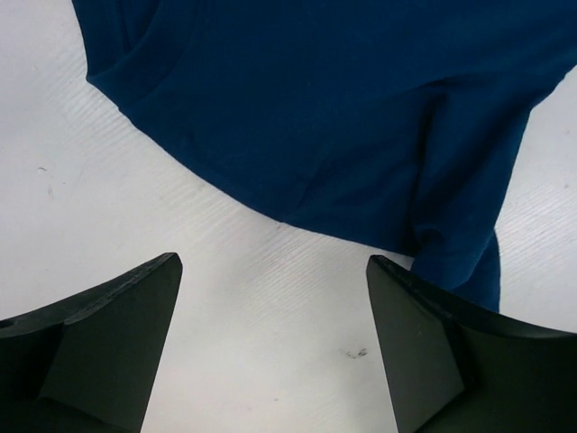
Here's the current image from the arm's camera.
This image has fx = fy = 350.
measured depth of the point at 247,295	0.263 meters
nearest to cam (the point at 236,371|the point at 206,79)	The point at 206,79
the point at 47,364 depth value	0.068 meters
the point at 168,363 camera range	0.282 meters
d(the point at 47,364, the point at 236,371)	0.238 meters
